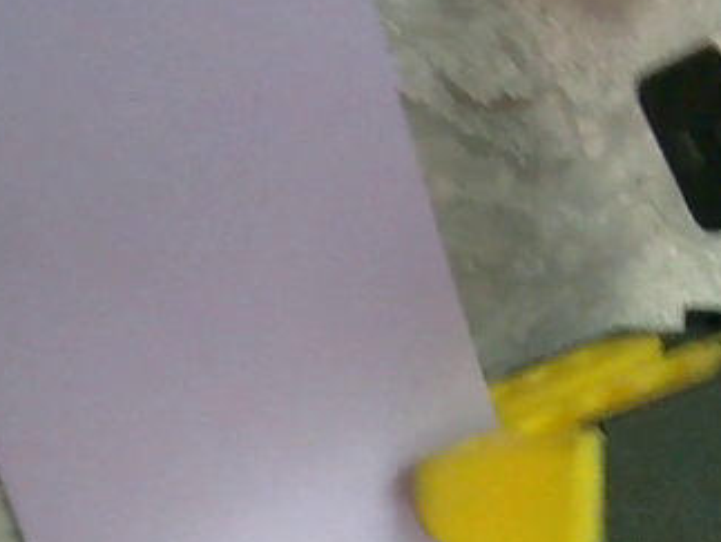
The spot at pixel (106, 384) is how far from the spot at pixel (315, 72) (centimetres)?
8.3 cm
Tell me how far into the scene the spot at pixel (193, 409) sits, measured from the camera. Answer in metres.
0.171 m
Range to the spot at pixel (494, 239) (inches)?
9.5 in
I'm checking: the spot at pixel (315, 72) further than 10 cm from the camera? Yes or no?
yes
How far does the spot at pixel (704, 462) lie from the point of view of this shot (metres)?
0.156 m
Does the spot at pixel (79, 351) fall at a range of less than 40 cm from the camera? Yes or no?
yes
